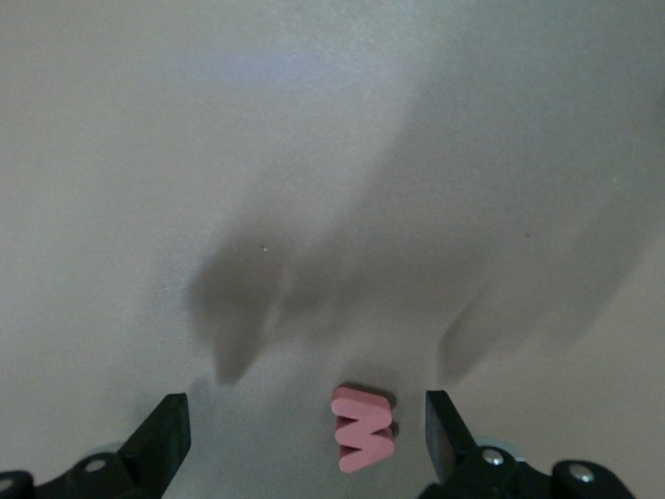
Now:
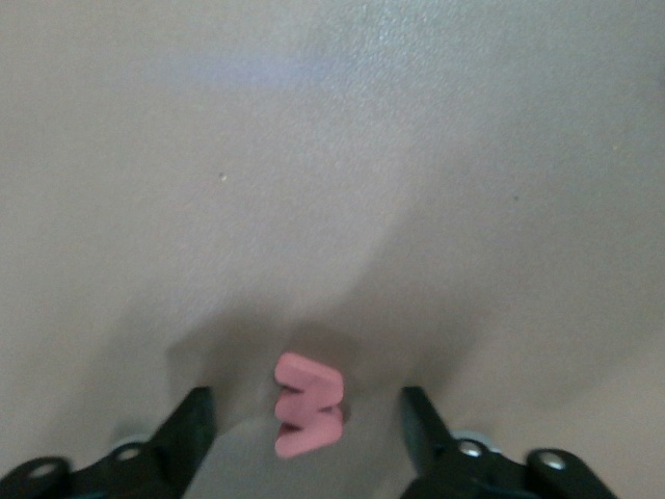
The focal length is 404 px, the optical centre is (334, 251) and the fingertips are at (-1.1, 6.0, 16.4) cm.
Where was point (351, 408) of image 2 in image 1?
[399, 426]
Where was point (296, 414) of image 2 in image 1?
[354, 438]
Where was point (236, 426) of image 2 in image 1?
[302, 450]
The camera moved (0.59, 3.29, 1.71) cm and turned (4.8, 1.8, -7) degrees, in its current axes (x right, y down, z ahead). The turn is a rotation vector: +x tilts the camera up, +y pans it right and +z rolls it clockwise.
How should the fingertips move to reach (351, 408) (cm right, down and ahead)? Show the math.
In image 1: (399, 426)
Lens distortion: small
With the camera's turn undone = (399, 426) rotated by (-4.8, -1.8, 7) degrees = (364, 473)
Disparity in y = 473 - 408 = 65 px
Pixels from centre = 473 - 251 = 222 px
Depth = (focal length * move down - pixels from centre * move ahead) / disparity = (404 * 3.29 - 222 * 1.71) / 65 = (1329.16 - 379.62) / 65 = 949.54 / 65 = 14.6 cm
Right of the camera = (x - centre x) * depth / focal length = (351 - 334) * 14.6 / 404 = 0.6 cm
Down from the camera = (y - centre y) * depth / focal length = (408 - 251) * 14.6 / 404 = 5.7 cm
From the fingertips = (right, down, depth) - fingertips = (0.6, 5.7, 14.6) - (-1.1, 6.0, 16.4) = (1.7, -0.3, -1.8) cm
Between the fingers? yes
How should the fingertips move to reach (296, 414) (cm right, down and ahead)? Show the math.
In image 1: (354, 438)
Lens distortion: small
With the camera's turn undone = (354, 438) rotated by (-4.8, -1.8, 7) degrees = (316, 481)
Disparity in y = 481 - 414 = 67 px
Pixels from centre = 481 - 251 = 230 px
Depth = (focal length * move down - pixels from centre * move ahead) / disparity = (404 * 3.29 - 230 * 1.71) / 67 = (1329.16 - 393.3) / 67 = 935.86 / 67 = 14.0 cm
Right of the camera = (x - centre x) * depth / focal length = (296 - 334) * 14.0 / 404 = -1.3 cm
Down from the camera = (y - centre y) * depth / focal length = (414 - 251) * 14.0 / 404 = 5.6 cm
From the fingertips = (right, down, depth) - fingertips = (-1.3, 5.6, 14.0) - (-1.1, 6.0, 16.4) = (-0.2, -0.4, -2.4) cm
Between the fingers? yes
